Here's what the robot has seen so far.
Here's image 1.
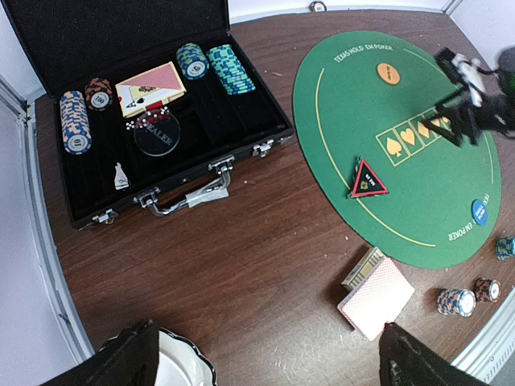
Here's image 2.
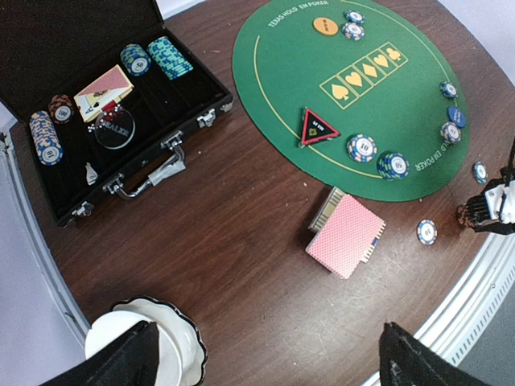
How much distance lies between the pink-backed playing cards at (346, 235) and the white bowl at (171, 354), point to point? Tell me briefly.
My estimate is 24.5 cm.
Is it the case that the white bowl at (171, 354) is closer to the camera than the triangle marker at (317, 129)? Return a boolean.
True
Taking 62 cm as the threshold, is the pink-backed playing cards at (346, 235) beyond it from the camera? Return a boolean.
False
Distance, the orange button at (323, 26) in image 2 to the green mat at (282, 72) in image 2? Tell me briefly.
It's about 15.7 cm.
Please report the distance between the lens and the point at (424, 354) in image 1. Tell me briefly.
About 6.4 cm.
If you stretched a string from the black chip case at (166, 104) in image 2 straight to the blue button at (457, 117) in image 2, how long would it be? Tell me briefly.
~52.5 cm
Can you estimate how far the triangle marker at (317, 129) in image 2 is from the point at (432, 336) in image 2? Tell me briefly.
Roughly 37.4 cm in a straight line.
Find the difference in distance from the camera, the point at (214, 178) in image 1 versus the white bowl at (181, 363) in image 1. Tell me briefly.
Roughly 11.5 cm farther from the camera.
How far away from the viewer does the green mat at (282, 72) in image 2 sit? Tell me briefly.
It's 40.5 cm away.
